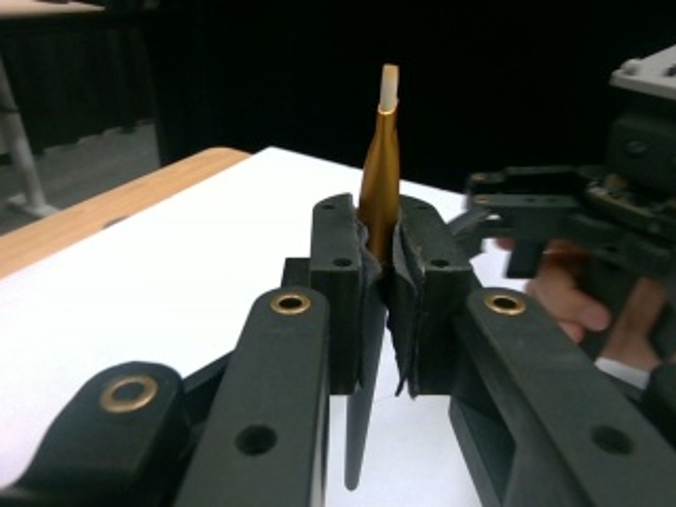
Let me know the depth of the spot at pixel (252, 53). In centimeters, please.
117.1 cm
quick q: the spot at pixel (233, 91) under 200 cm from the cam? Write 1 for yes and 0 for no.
1
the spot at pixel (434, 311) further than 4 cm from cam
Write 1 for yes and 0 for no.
1
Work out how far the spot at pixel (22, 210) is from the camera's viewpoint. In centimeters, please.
170.9 cm
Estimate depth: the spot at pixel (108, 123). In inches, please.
92.5 in
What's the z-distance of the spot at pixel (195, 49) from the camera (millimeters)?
1302 mm
